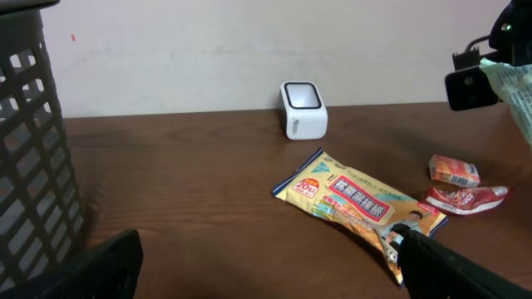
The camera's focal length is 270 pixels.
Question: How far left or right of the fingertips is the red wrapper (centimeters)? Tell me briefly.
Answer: 30.6 cm right, approximately.

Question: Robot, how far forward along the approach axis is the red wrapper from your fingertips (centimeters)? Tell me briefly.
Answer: 26.5 cm along the approach axis.

